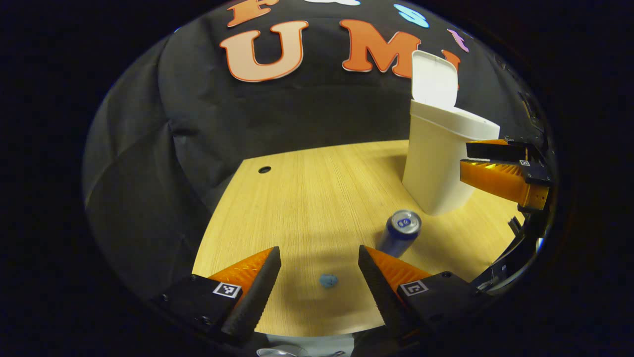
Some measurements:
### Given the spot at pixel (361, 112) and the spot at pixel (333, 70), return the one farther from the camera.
the spot at pixel (361, 112)

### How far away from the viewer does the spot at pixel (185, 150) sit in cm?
47.6 centimeters

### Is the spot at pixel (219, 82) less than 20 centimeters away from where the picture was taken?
nope

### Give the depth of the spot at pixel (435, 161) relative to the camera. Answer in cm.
25.1 centimeters

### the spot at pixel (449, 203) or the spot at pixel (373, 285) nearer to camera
the spot at pixel (373, 285)

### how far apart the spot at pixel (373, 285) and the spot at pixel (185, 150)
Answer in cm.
73.9 centimeters

